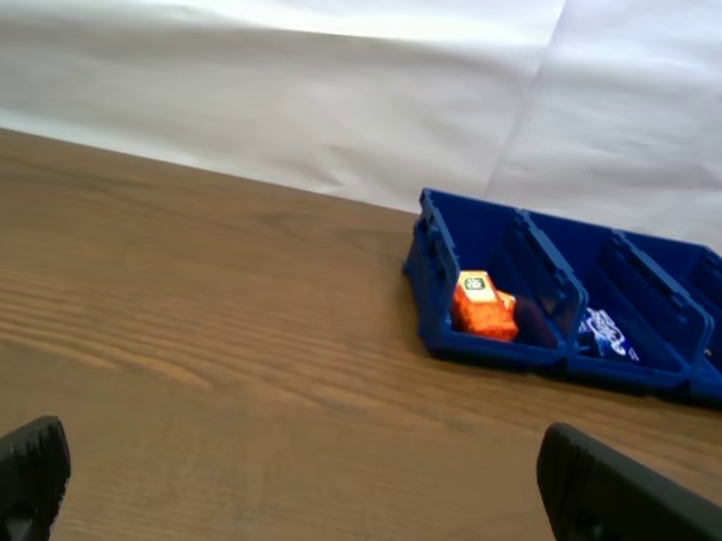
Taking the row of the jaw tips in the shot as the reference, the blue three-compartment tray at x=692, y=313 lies above it.
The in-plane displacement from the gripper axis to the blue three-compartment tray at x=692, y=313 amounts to 28.7 cm to the right and 11.8 cm down.
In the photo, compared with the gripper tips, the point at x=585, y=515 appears lower.
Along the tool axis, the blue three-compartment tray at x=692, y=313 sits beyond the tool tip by 26.3 cm.
